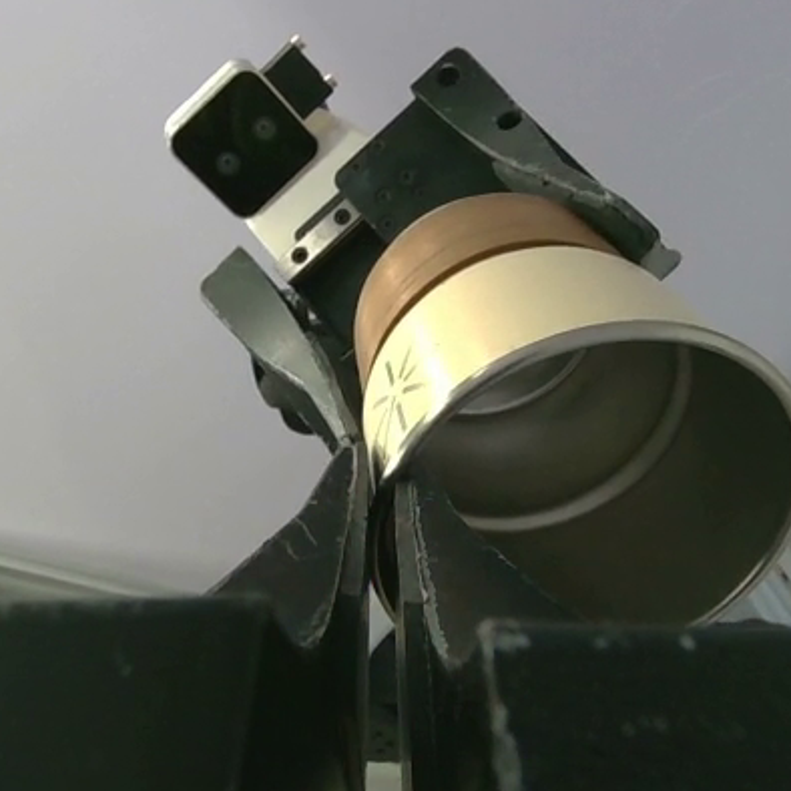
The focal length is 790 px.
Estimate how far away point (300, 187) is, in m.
0.273
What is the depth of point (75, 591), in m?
0.825
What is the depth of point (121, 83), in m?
0.677
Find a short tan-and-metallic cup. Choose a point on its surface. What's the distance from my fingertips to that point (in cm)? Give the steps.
Where the fingertips would meet: at (383, 464), depth ≈ 14.9 cm
Short tan-and-metallic cup: at (601, 432), depth ≈ 17.6 cm
Forward = object depth − fingertip depth = 17.6 − 14.9 = 2.7 cm
Right of the fingertips ≈ 4.8 cm
Down from the fingertips ≈ -0.4 cm
Straight-line distance = √(forward² + right² + down²) = √(2.7² + 4.8² + (-0.4)²) = 5.5 cm
